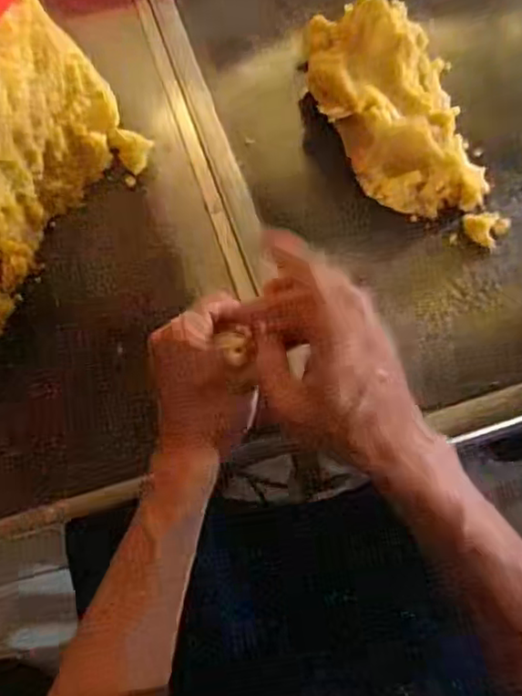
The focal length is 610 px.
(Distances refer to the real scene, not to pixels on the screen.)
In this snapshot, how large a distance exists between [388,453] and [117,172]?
338 mm

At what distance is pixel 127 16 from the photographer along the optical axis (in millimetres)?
602

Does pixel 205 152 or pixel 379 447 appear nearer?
pixel 379 447

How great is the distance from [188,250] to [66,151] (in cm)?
12.8

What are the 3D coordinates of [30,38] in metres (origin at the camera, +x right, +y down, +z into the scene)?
(-0.166, -0.223, 0.434)

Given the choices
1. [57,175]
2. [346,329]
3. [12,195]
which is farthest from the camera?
[57,175]

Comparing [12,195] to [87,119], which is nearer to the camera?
[12,195]

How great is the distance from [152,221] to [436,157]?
236 mm

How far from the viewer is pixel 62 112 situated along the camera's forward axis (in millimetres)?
485

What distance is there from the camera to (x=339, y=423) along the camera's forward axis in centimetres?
35.0

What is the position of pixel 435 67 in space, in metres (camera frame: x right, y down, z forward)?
(0.150, -0.242, 0.528)

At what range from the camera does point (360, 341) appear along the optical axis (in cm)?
34.8

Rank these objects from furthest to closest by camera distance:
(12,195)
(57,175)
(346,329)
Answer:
1. (57,175)
2. (12,195)
3. (346,329)

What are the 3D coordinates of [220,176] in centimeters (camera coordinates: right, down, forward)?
(-3.5, -14.6, 52.0)

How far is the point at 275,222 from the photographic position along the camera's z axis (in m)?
0.615

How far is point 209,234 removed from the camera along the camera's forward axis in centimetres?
50.6

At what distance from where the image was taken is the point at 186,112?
54.2cm

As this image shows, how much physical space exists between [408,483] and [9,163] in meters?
0.357

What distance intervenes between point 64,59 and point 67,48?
1.5 centimetres

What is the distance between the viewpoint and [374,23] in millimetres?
472

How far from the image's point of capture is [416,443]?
36.2cm

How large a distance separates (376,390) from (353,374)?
0.018m

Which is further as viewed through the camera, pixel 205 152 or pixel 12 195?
pixel 205 152
